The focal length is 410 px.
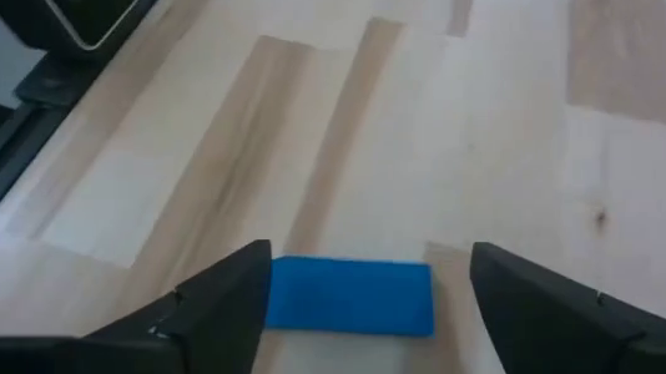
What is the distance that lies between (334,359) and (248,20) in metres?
0.15

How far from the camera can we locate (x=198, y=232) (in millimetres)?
133

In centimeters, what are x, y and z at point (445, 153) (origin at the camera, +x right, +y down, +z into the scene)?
(4.2, -1.2, 14.9)

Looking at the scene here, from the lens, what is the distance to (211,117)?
0.16 metres

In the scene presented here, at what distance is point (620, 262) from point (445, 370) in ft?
0.23

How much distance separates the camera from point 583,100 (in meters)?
0.16

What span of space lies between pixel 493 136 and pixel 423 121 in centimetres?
2.7

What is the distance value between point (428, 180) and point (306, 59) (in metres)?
0.07

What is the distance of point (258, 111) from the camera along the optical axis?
15.7 centimetres

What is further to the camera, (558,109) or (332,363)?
(558,109)

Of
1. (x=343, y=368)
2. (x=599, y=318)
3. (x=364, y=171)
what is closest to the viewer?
(x=599, y=318)

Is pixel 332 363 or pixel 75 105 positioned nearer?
pixel 332 363

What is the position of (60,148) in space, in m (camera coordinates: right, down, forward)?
(-0.100, -0.014, 0.148)

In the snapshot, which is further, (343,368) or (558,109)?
(558,109)

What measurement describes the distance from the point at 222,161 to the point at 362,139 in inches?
2.04

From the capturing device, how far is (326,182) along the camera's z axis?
142mm

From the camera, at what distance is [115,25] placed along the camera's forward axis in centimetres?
16.4

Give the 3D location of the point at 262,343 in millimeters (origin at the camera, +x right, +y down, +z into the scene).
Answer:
(-20, 45, 116)

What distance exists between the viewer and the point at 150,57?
17.1 cm

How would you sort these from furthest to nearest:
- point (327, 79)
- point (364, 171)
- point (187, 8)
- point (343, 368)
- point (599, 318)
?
point (187, 8) → point (327, 79) → point (364, 171) → point (343, 368) → point (599, 318)

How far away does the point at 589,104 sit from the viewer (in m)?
0.16

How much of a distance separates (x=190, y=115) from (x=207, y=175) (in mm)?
29

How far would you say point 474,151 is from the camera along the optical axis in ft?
0.49
